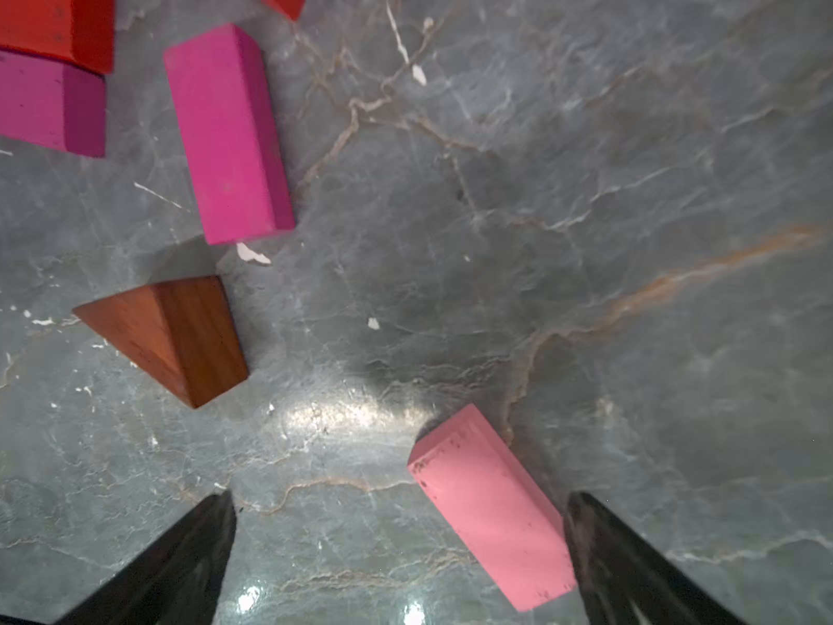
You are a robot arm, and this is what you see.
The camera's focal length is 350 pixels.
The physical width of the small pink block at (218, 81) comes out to 3.1 centimeters.
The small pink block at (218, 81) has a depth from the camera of 11.2 centimeters.
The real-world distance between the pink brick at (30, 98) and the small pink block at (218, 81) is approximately 8.3 centimeters.
